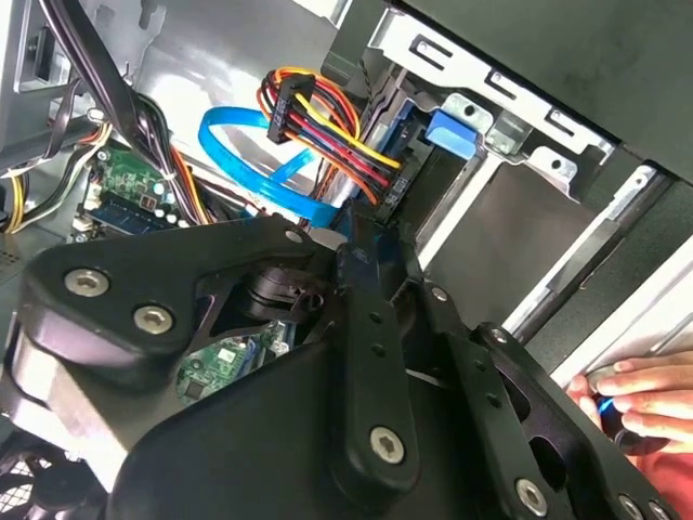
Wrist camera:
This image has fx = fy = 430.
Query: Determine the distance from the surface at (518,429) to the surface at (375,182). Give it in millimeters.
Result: 97 mm.
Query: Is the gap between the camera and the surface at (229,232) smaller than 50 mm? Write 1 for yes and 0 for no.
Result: 0
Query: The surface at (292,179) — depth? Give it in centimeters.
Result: 31.8 cm.
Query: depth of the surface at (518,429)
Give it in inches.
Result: 3.1 in.
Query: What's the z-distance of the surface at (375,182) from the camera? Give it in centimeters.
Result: 15.3 cm.
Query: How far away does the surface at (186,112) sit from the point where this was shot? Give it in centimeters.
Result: 29.8 cm.
